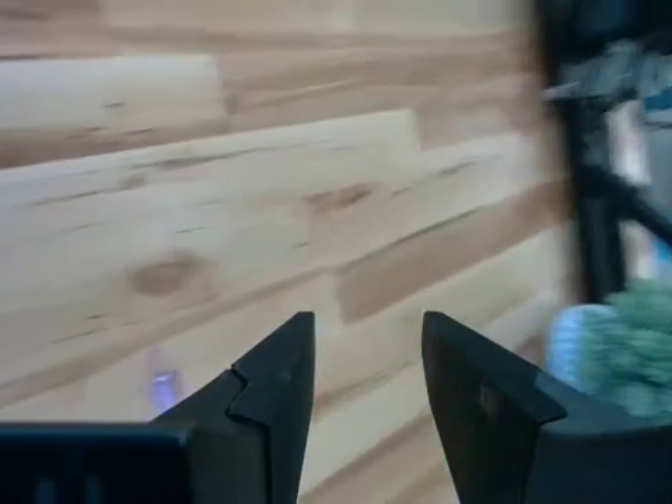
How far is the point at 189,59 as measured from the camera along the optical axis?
0.237m

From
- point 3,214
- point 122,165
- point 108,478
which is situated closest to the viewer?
point 108,478

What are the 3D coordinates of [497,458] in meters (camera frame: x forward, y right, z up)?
(0.070, 0.025, -0.032)

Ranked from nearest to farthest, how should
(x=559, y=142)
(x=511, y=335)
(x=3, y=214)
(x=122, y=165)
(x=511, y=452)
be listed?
(x=511, y=452) < (x=3, y=214) < (x=122, y=165) < (x=511, y=335) < (x=559, y=142)

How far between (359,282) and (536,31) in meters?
0.307

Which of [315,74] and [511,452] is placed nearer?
[511,452]

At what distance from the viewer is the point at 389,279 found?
1.035ft

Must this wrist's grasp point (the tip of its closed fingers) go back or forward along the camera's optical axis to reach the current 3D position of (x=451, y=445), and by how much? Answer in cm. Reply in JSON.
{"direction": "back", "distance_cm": 2.1}

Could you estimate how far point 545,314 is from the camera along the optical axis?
1.396 ft

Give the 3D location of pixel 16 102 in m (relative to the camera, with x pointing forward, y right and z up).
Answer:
(0.194, -0.138, 0.064)

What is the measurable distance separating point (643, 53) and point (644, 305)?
22.5cm

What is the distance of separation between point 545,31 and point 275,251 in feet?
1.131

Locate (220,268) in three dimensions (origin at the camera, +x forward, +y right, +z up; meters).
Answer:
(0.246, -0.063, -0.009)

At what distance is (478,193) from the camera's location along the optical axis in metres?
0.370

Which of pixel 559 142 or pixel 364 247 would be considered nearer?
pixel 364 247

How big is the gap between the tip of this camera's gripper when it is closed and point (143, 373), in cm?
16.0

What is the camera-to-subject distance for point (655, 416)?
1.038 feet

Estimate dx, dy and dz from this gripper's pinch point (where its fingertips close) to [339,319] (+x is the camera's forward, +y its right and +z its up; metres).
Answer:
(0.181, -0.008, -0.023)

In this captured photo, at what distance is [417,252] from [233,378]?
0.272 m

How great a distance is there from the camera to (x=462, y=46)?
36.1 centimetres

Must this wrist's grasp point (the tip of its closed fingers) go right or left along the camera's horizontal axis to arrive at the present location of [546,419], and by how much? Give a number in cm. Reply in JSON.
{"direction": "right", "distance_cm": 1.8}

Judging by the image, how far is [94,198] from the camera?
21.2 cm

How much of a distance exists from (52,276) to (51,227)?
0.022 metres

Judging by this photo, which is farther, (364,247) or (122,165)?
(364,247)

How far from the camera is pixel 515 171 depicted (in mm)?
401

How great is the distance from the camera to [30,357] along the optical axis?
0.645 feet

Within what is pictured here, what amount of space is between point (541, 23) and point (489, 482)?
461 mm
